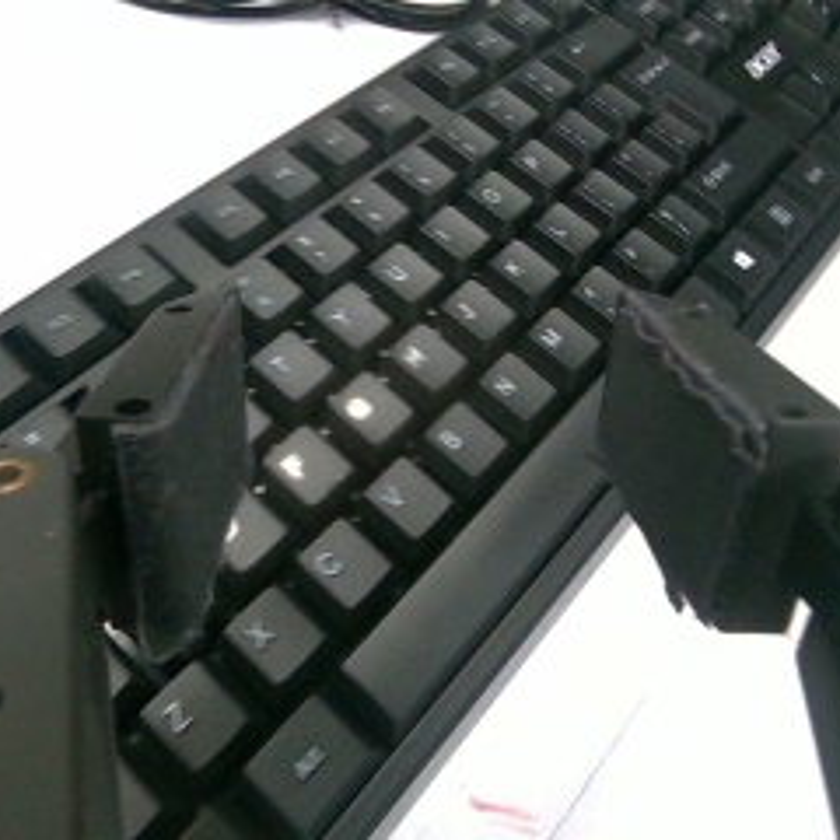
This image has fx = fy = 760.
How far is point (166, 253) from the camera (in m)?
0.18
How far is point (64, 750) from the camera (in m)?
0.05
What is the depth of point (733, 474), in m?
0.08
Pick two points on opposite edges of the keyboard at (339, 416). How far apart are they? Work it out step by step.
Actual span ≈ 12.9 cm
Edge pixels: (196, 192), (499, 667)
Span in pixels = sqrt((499 - 196)^2 + (667 - 192)^2) = 563 px
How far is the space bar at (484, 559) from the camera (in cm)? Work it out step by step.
Actual span ≈ 1.5 cm
Edge pixels: (460, 538), (519, 588)
Span in pixels = sqrt((519 - 460)^2 + (588 - 538)^2) = 77 px
Depth = focal length * actual span / span in pixels = 760 * 1.5 / 77 = 14.8 cm
